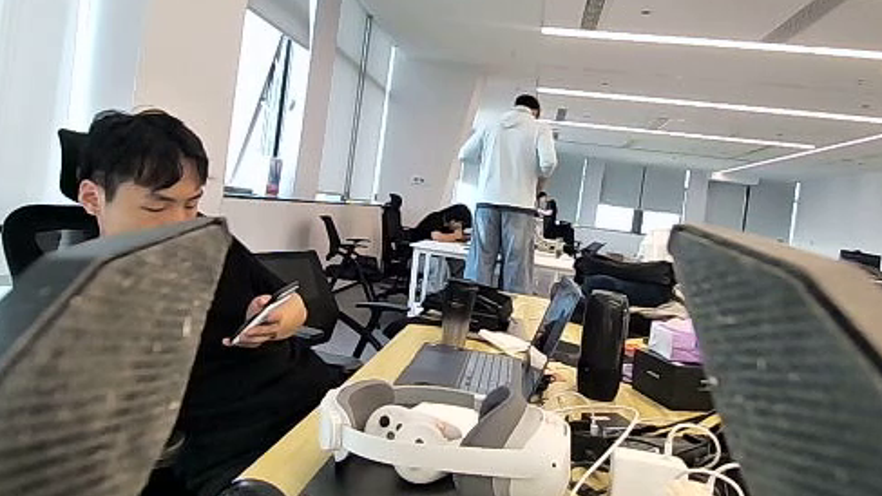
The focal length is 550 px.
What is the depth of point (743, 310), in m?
0.074
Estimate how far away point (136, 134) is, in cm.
92.5
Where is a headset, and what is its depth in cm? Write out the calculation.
Pixel: (508, 460)
Endpoints: (322, 427), (568, 454)
Size in the image = sqrt((568 - 322)^2 + (454 - 427)^2) = 247 px
Actual size ≈ 27.9 cm
Distance = focal length * actual size / size in the image = 550 * 27.9 / 247 = 62.1 cm
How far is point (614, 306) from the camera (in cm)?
116.5
